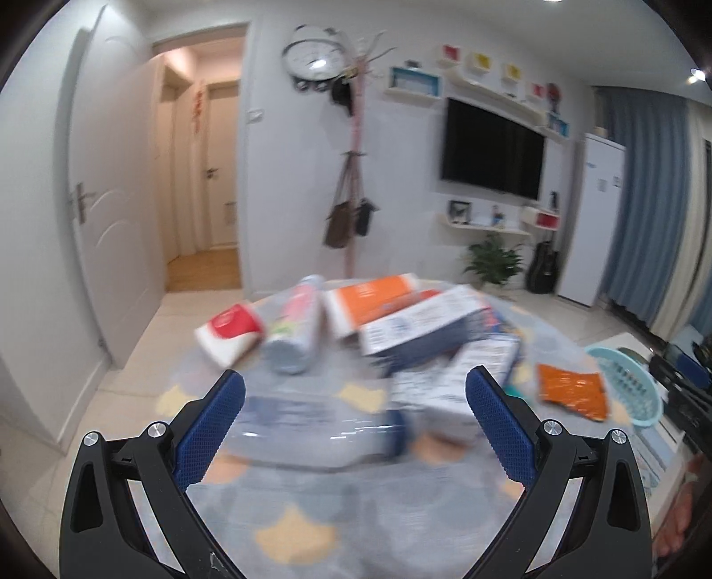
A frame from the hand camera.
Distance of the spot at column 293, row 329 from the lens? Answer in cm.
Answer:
Roughly 27 cm.
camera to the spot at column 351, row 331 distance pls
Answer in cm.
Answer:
Roughly 30 cm.
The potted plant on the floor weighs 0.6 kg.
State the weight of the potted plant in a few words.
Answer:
0.6 kg
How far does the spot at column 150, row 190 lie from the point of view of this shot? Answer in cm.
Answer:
Roughly 147 cm.
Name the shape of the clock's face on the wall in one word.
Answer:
Round
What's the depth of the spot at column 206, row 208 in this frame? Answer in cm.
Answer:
Roughly 272 cm.
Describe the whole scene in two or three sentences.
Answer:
A two-fingered gripper with blue pads is held over a table covered with a patterned cloth and a jumble of packages and containers. Behind it is a bright room with white walls, an open white door, a coat rack and small shelves. Blue-grey curtains hang on the right.
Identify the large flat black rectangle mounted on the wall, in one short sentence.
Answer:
It is a television.
